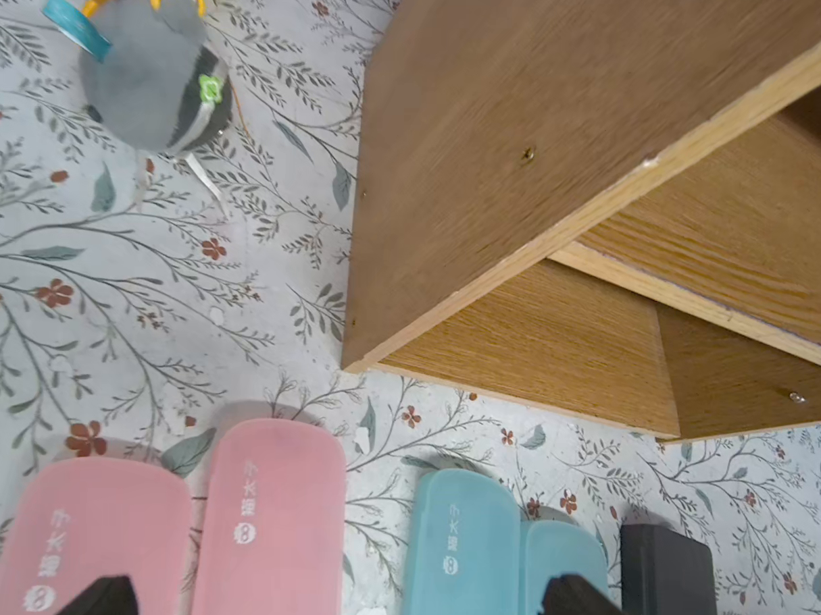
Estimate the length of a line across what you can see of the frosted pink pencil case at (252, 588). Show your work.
Actual size ≈ 7.2 cm
Opposite edges: (196, 582), (340, 598)
Apparent size = √((340 - 196)² + (598 - 582)²) = 145 px
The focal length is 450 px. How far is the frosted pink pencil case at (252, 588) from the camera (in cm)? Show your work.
Depth = focal length × actual size / apparent size = 450 × 7.2 / 145 = 22.3 cm
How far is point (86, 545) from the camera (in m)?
0.20
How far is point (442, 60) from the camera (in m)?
0.25
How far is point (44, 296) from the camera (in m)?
0.24
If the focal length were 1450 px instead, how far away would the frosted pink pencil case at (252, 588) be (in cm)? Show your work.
Depth = focal length × actual size / apparent size = 1450 × 7.2 / 145 = 72.0 cm
